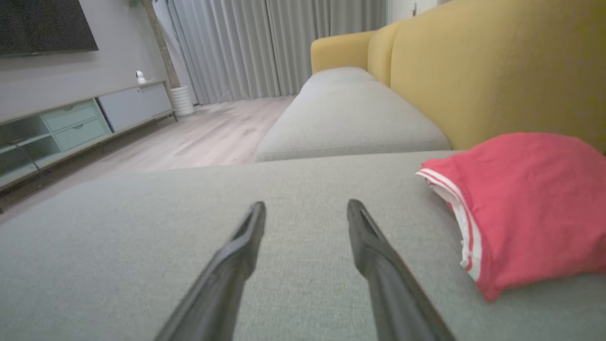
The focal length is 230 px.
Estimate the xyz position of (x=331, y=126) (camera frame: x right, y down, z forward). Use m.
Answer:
(0.086, -0.129, 0.706)

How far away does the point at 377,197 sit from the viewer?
31.4cm

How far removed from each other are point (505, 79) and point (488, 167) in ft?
1.16

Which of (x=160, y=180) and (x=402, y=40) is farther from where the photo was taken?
(x=402, y=40)

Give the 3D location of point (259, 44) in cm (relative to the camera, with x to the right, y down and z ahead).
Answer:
(-63.0, -181.1, 350.2)

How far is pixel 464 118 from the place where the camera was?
58.6 cm

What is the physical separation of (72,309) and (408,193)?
410mm

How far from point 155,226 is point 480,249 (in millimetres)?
378

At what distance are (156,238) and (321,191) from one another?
0.23 metres

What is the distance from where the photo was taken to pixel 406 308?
58mm

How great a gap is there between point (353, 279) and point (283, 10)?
383.6 centimetres

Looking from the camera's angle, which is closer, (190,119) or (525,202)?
(525,202)

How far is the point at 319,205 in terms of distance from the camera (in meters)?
0.31

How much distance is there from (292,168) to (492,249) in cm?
31.1

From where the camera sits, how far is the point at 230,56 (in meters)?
3.62

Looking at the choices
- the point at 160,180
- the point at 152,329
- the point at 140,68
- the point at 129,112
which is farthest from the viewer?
the point at 140,68

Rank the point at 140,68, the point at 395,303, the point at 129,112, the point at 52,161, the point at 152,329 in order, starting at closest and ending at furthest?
1. the point at 395,303
2. the point at 152,329
3. the point at 52,161
4. the point at 129,112
5. the point at 140,68

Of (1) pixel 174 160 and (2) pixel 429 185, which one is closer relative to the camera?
(2) pixel 429 185

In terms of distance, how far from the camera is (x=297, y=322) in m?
0.18

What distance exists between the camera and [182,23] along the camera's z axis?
347.1 cm

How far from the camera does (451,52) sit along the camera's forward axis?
2.159ft

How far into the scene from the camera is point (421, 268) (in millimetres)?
210

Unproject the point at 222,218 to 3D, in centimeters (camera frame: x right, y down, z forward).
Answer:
(-10.9, 6.5, 31.2)
